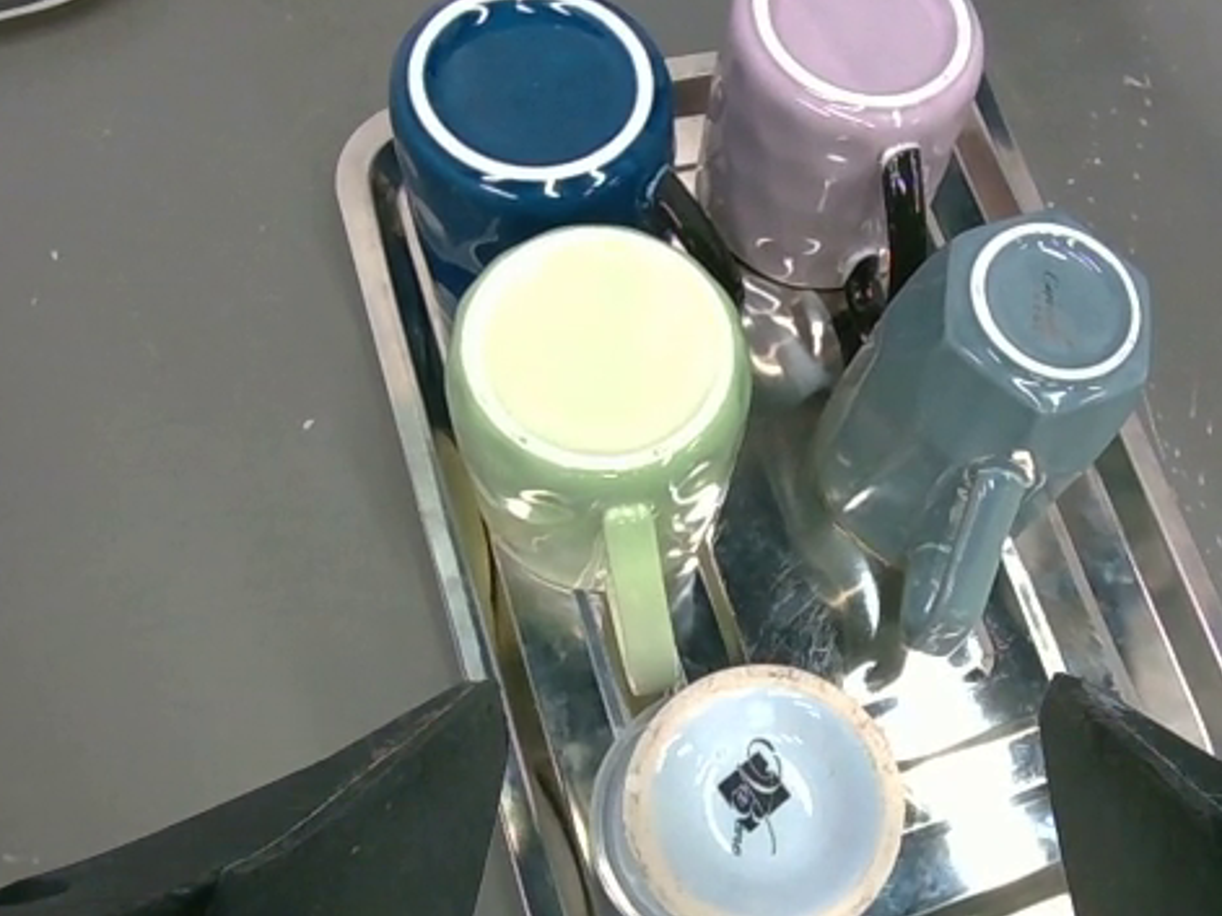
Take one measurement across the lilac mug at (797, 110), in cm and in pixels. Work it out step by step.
Real size: about 8.1 cm
Endpoints: (712, 91), (952, 145)
Size in pixels = sqrt((952 - 712)^2 + (145 - 91)^2) = 246 px
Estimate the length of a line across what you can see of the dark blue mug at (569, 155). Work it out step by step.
Real size: about 8.1 cm
Endpoints: (412, 200), (673, 126)
Size in pixels = sqrt((673 - 412)^2 + (200 - 126)^2) = 271 px
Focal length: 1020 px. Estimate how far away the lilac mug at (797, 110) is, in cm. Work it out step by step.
Depth = focal length * real size / size in pixels = 1020 * 8.1 / 246 = 33.6 cm
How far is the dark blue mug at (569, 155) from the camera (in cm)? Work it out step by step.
Depth = focal length * real size / size in pixels = 1020 * 8.1 / 271 = 30.5 cm
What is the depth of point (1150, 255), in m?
0.416
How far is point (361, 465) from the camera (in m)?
0.340
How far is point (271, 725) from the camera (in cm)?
31.3
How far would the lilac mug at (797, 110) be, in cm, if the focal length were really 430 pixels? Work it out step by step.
Depth = focal length * real size / size in pixels = 430 * 8.1 / 246 = 14.2 cm
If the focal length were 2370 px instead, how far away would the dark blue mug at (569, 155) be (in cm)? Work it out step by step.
Depth = focal length * real size / size in pixels = 2370 * 8.1 / 271 = 70.8 cm
